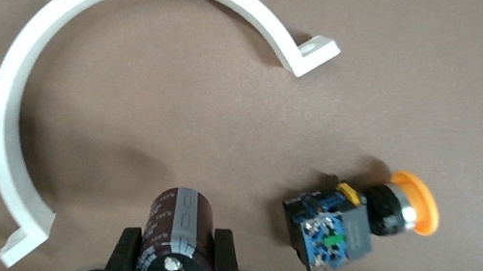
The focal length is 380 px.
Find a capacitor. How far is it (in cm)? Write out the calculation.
Location: (174, 269)
Endpoints: (141, 248), (213, 248)
Span in the image = 213 - 141 = 72 px
True span ≈ 2.6 cm
Depth = focal length × true span / span in the image = 380 × 2.6 / 72 = 13.7 cm
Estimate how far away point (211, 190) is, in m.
0.22
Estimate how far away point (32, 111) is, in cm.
19.2
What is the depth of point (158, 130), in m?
0.21
